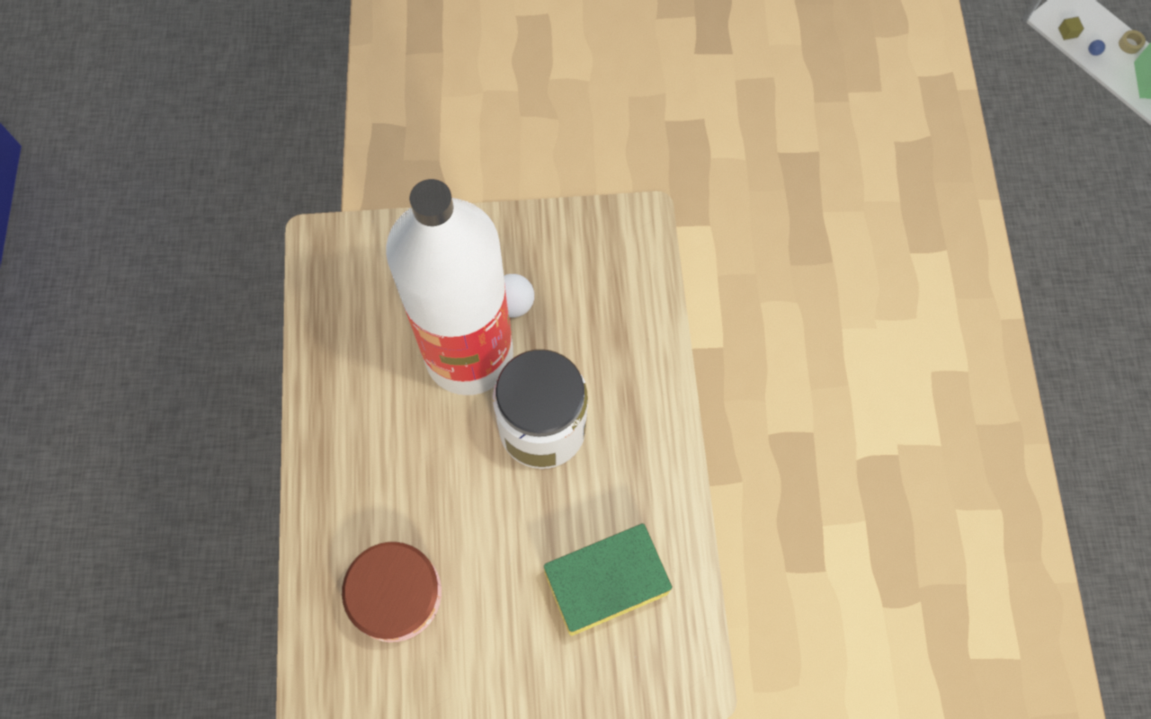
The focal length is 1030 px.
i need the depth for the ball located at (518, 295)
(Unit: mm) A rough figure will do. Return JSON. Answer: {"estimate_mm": 999}
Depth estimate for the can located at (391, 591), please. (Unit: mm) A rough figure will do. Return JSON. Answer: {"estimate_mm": 905}
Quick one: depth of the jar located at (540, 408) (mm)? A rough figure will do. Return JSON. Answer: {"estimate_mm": 881}
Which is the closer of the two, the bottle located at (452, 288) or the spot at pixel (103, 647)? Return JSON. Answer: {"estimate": "bottle located at (452, 288)"}
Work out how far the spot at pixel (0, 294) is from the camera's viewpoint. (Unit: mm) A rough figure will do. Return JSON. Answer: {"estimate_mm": 1996}
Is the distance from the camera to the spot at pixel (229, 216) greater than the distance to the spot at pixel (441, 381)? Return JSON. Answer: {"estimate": true}
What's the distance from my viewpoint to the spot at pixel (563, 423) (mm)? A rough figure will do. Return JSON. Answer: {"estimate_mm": 877}
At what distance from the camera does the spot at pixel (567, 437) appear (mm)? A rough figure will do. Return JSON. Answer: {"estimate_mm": 902}
